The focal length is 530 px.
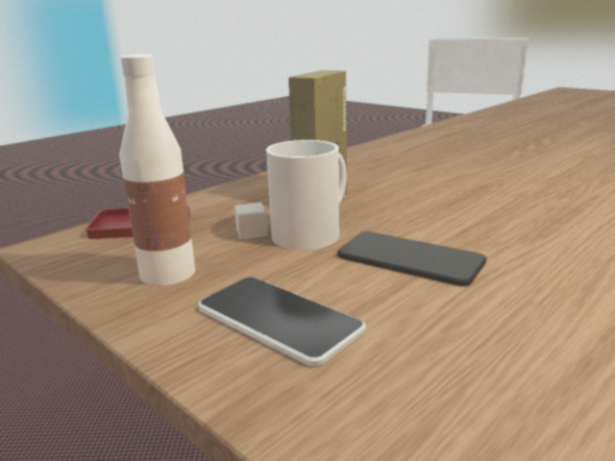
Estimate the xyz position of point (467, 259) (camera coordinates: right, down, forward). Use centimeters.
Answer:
(17.6, 3.2, 58.6)

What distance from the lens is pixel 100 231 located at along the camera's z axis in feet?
2.265

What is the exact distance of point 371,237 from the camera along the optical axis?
0.651 metres

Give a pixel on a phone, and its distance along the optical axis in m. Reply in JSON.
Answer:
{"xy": [414, 257], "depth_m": 0.594}

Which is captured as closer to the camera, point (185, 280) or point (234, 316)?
point (234, 316)

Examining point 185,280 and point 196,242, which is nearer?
point 185,280

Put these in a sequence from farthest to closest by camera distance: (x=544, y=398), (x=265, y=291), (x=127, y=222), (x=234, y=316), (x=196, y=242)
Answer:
(x=127, y=222)
(x=196, y=242)
(x=265, y=291)
(x=234, y=316)
(x=544, y=398)

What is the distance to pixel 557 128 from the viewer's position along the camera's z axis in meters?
1.231

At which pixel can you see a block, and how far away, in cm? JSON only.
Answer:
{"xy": [251, 221], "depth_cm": 66.9}

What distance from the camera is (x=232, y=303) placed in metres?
0.512

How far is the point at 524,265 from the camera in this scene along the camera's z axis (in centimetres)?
58.7

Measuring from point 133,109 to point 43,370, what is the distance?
137.7 cm

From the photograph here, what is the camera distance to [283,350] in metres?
0.445

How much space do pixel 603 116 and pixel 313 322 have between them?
1193 millimetres

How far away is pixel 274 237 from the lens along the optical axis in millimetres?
662

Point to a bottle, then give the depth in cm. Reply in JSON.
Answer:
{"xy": [154, 181], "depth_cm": 52.6}

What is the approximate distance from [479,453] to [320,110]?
0.482 meters

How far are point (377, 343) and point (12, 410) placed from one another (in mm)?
1373

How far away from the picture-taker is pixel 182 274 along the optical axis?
1.884 ft

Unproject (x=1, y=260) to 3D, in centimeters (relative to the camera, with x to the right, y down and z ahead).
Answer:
(-37.3, 3.7, 65.1)

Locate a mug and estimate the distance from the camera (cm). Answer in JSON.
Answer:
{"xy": [305, 193], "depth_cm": 61.6}
